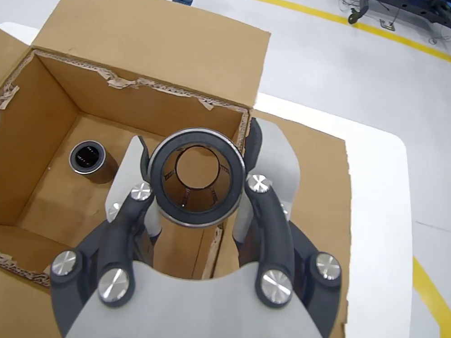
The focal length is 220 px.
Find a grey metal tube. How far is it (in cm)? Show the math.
Position in the image: (196, 217)
Edges: (179, 130), (217, 224)
Size in pixels = sqrt((217 - 179)**2 + (224 - 130)**2) = 101 px
Physical size ~ 4.9 cm
Depth = focal length * physical size / size in pixels = 220 * 4.9 / 101 = 10.7 cm
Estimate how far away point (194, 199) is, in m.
0.11
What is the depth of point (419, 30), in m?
1.67
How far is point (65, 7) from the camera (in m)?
0.29
